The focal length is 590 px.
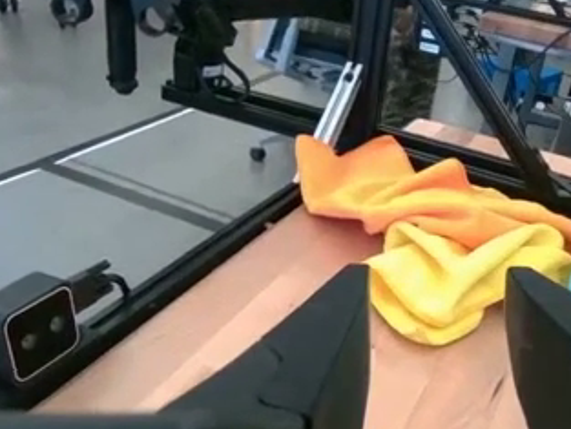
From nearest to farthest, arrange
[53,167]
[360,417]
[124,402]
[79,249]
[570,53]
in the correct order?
1. [360,417]
2. [124,402]
3. [570,53]
4. [79,249]
5. [53,167]

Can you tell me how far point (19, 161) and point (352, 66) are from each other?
6.543 feet

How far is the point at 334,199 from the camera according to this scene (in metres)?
0.540

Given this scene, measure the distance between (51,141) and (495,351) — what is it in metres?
2.421

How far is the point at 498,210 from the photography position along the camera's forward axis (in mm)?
473

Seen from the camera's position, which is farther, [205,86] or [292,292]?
[205,86]

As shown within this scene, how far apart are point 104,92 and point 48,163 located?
0.857 meters

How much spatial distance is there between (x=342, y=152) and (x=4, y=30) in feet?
12.962

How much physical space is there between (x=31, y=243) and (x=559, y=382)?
76.63 inches

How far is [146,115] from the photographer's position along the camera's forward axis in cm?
285.9

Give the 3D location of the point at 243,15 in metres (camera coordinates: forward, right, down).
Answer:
(0.756, -0.050, -0.251)

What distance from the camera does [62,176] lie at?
2.262 meters

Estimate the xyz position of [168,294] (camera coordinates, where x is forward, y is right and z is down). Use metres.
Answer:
(0.443, -0.081, 0.057)

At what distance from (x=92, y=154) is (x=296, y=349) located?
250.2 centimetres

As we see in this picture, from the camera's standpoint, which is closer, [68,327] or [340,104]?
[68,327]

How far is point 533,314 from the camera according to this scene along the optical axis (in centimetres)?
8.6

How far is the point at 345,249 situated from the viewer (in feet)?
1.680

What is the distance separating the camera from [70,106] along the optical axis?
2.884 m

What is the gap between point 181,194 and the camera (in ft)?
7.151

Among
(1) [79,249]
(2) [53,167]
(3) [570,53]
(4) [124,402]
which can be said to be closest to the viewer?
(4) [124,402]

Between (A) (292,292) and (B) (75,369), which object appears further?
(A) (292,292)

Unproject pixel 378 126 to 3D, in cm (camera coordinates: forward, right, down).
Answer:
(68.0, 11.0, -10.2)

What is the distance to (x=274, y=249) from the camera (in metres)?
0.508
